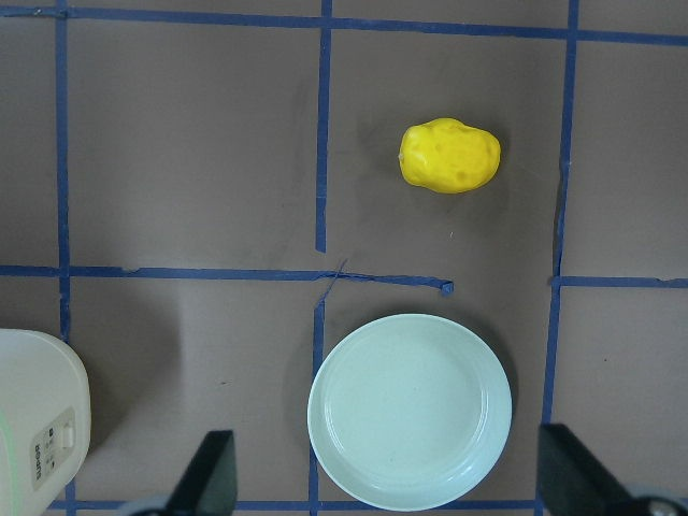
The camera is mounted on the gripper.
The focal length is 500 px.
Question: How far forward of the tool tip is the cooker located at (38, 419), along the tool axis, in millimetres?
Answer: approximately 213 mm

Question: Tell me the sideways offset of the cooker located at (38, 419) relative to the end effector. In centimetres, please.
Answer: 24.9 cm to the left

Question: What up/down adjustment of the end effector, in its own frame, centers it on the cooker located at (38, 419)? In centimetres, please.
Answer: 8.5 cm down

